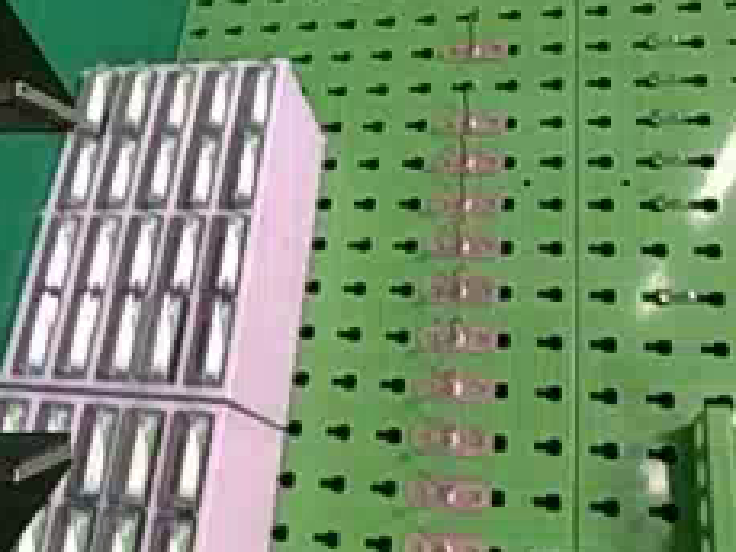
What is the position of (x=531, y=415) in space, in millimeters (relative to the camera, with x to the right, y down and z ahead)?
(154, 132, 652)

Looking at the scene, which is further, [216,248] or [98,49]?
[98,49]

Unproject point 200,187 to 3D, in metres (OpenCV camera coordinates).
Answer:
(-0.151, -0.080, 0.628)

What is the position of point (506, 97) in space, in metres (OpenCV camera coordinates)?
(0.155, -0.201, 0.783)

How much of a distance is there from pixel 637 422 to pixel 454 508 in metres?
0.186

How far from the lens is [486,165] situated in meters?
0.757

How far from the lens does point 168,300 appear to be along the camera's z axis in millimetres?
583

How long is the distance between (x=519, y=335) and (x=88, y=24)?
0.548 meters

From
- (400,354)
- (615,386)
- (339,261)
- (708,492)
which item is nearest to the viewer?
(708,492)

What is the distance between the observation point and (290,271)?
27.52 inches

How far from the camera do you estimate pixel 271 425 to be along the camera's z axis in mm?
659

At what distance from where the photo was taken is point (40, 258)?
637mm

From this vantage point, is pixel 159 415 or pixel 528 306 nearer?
pixel 159 415

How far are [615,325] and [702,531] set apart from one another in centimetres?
19.7

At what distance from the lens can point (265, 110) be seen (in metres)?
0.645

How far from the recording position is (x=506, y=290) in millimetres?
715

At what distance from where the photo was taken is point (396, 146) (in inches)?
31.02

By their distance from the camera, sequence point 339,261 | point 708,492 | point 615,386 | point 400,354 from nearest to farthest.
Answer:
1. point 708,492
2. point 615,386
3. point 400,354
4. point 339,261

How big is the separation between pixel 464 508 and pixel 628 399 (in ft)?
0.597

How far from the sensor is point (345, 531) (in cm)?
64.6

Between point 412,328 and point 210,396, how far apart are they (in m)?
0.232

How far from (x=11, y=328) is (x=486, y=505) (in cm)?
45.9
